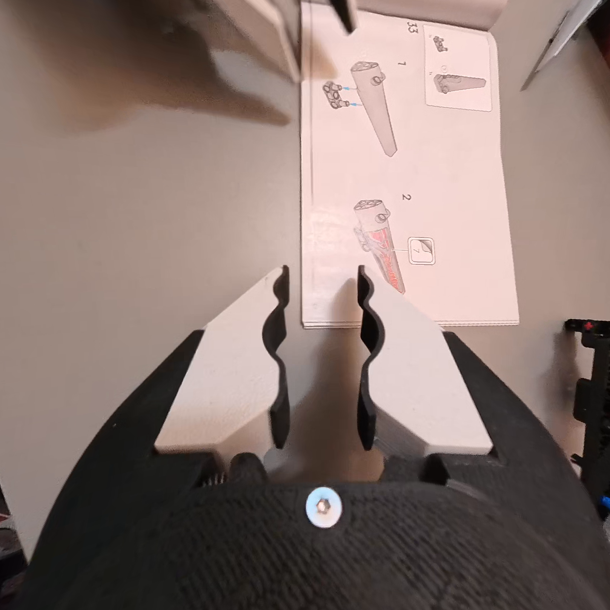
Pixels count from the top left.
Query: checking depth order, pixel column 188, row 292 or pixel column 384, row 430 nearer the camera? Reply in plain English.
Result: Pixel column 384, row 430, by the look of it.
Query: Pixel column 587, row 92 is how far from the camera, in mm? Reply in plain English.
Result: Looks like 195 millimetres.
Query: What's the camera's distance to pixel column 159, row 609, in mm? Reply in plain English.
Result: About 42 millimetres.
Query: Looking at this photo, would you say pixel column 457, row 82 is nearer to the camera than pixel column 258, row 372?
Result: No
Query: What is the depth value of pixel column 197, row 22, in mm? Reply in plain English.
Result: Looks like 171 millimetres.
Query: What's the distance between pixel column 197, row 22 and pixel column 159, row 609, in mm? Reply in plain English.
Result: Around 241 millimetres.
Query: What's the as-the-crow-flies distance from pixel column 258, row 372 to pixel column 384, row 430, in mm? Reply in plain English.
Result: Best guess: 34 millimetres.
